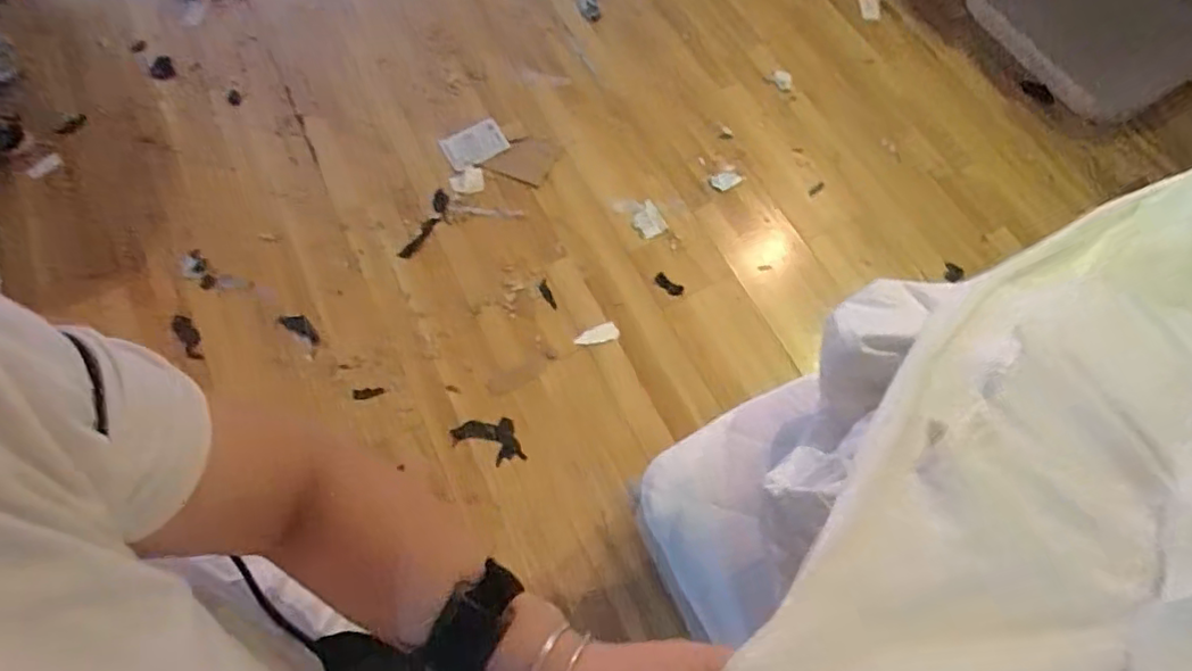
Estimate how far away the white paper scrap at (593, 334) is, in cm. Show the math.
Edge pixels: (573, 342), (618, 329)
Physical span ≈ 11.2 cm
Span in pixels = sqrt((618 - 573)^2 + (342 - 329)^2) = 47 px
Focal length ≈ 670 px
Distance from the camera = focal length * physical span / span in pixels = 670 * 11.2 / 47 = 159.7 cm
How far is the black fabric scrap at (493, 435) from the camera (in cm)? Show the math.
Edge pixels: (451, 441), (519, 441)
Physical span ≈ 15.1 cm
Span in pixels = 519 - 451 = 68 px
Distance from the camera = focal length * physical span / span in pixels = 670 * 15.1 / 68 = 148.8 cm
